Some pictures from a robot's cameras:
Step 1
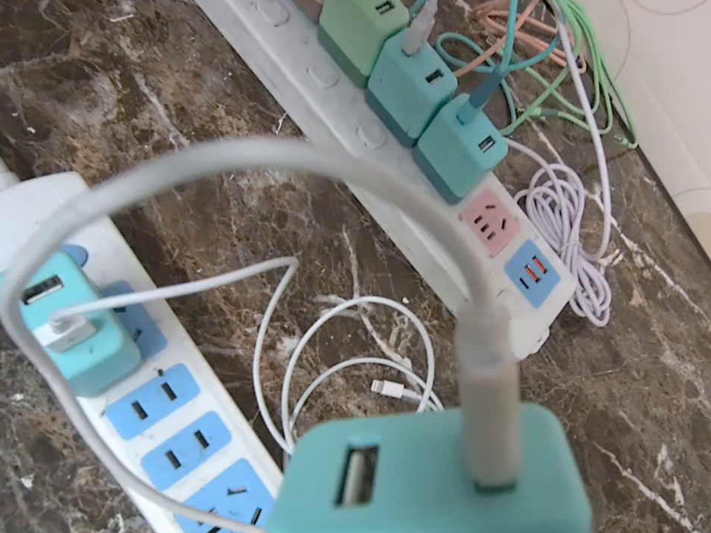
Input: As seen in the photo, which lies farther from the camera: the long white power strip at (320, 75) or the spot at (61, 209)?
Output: The long white power strip at (320, 75)
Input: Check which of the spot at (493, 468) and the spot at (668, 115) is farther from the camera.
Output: The spot at (668, 115)
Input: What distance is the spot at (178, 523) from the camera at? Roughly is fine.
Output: 8 inches
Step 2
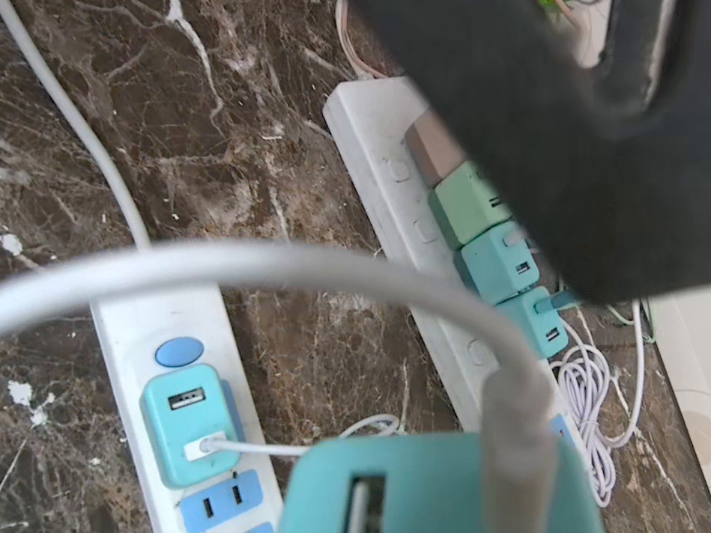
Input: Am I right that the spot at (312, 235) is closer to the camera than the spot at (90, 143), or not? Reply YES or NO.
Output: NO
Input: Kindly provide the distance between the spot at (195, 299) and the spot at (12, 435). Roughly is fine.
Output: 3 inches
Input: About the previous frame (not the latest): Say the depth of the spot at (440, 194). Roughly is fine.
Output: 12 inches
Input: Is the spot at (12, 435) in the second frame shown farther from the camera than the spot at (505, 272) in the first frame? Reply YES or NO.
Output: NO
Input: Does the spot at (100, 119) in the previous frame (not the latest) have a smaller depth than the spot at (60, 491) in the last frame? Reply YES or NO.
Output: NO
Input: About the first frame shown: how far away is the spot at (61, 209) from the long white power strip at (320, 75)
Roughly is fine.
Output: 6 inches
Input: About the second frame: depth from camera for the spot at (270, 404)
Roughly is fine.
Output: 11 inches
